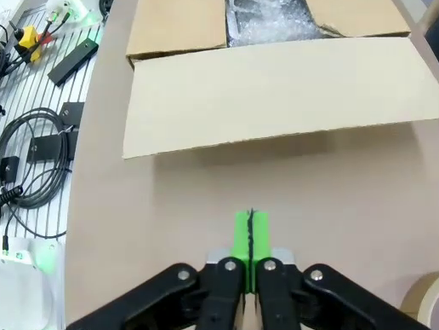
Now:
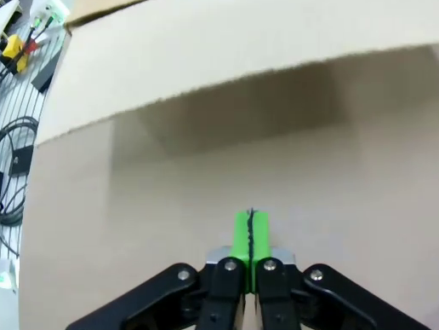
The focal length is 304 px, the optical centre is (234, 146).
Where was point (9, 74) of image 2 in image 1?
[23, 63]
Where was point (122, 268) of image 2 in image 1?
[165, 248]
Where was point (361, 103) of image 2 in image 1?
[343, 141]
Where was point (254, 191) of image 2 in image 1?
[265, 197]
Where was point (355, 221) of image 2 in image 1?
[332, 222]
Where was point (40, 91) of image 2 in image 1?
[56, 85]
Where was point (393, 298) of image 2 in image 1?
[354, 275]
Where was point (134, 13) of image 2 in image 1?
[191, 60]
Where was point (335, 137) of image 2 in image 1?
[323, 164]
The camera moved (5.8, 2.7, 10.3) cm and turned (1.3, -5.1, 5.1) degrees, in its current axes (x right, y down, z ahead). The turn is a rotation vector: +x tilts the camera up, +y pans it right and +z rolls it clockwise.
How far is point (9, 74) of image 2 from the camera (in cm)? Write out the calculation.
In image 1: (23, 63)
Lens distortion: too large to triangulate
Depth by eye ≈ 68.7 cm
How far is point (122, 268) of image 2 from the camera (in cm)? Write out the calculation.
In image 1: (165, 248)
Lens distortion: too large to triangulate
Depth by eye ≈ 23.6 cm
